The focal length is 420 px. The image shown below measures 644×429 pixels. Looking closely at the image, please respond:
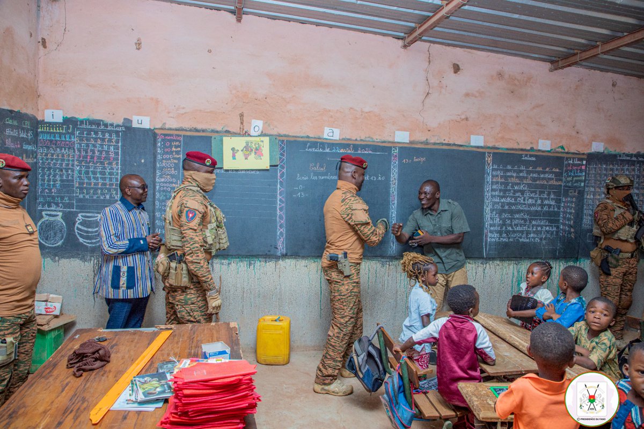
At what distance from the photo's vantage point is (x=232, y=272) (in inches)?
179

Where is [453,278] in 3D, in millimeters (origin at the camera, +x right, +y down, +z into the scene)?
(1423, 687, 4520)

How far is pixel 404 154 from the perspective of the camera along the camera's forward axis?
4863mm

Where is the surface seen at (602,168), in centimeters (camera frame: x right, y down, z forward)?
(371, -61, 552)

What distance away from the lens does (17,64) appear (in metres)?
3.77

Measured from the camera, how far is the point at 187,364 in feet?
6.77

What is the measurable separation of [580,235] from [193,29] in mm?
5321

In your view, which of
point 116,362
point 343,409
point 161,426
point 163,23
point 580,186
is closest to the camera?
point 161,426

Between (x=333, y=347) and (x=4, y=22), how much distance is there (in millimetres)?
4000

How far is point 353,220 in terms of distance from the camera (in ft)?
12.1

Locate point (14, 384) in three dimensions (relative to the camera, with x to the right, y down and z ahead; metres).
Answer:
(-2.00, 1.11, 2.72)

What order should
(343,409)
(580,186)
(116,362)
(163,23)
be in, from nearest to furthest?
(116,362)
(343,409)
(163,23)
(580,186)

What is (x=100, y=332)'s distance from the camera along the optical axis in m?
2.71

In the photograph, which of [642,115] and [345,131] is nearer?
[345,131]

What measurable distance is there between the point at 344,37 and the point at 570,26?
233 centimetres

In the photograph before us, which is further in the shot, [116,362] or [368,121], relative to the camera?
[368,121]

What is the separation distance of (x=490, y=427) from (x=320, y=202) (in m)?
2.91

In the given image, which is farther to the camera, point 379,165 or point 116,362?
point 379,165

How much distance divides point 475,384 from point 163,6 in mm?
4392

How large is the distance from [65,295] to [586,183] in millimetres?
6309

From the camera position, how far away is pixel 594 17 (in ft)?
13.3

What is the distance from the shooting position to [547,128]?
17.5 ft

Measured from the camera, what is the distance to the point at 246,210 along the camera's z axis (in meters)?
4.54
